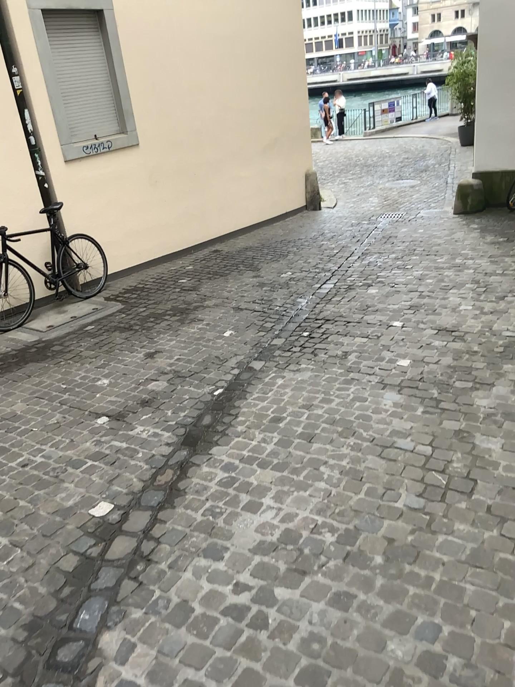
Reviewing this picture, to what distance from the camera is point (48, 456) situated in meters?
3.10

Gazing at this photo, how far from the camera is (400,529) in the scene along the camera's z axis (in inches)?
90.0

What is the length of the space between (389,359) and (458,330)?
2.31 feet

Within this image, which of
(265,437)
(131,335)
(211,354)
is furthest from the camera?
(131,335)

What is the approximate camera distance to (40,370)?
428 cm

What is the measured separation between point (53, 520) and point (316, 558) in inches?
47.5

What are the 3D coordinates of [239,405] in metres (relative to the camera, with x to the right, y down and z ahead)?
(-0.11, 0.42, 3.46)

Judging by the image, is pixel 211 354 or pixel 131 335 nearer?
pixel 211 354

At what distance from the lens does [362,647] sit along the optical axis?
1.79 meters

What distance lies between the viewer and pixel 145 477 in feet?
9.28

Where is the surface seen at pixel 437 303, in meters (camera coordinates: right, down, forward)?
(1.51, -0.27, 4.75)

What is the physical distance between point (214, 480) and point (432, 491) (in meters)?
1.00

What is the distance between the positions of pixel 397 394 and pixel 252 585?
5.43ft

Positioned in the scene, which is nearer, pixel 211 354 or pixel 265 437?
pixel 265 437

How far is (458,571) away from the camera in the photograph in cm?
204

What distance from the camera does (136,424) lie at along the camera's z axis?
3.37 meters

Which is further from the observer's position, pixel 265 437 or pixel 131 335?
pixel 131 335

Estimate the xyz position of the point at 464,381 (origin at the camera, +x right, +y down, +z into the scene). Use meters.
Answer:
(1.25, 0.27, 3.44)

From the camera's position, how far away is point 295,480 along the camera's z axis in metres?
2.67

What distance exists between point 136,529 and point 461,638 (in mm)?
1354

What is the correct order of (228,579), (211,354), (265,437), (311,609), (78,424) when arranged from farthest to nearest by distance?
1. (211,354)
2. (78,424)
3. (265,437)
4. (228,579)
5. (311,609)

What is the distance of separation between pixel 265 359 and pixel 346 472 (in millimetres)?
1519

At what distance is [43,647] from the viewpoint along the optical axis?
1.93 metres
